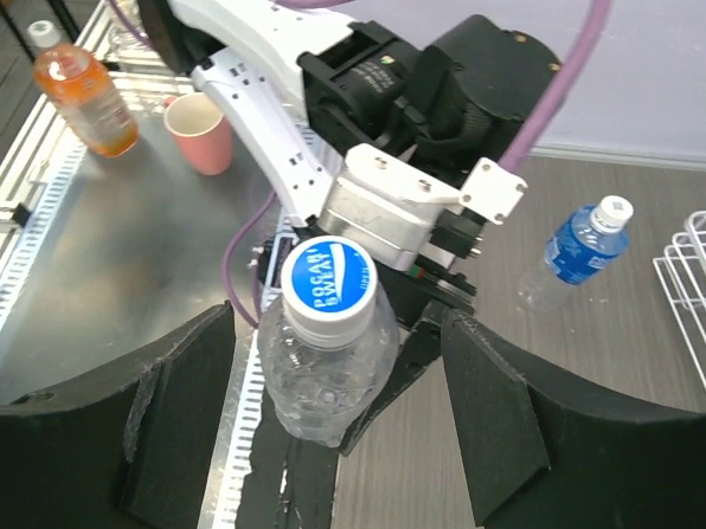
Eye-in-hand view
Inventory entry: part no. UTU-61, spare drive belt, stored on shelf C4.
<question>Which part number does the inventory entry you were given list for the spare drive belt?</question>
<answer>The part number listed is UTU-61.</answer>
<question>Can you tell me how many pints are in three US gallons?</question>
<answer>There are 24 US pints in three US gallons.</answer>
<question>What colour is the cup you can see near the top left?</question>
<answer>The cup is pink.</answer>
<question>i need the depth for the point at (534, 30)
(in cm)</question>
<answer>63.1 cm.</answer>
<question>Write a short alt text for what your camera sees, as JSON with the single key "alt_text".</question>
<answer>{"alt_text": "A robot's view of a clear bottle between two dark gripper fingers, with another robot arm, a cup and more bottles behind it."}</answer>
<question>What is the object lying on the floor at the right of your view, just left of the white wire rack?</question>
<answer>A plastic bottle</answer>
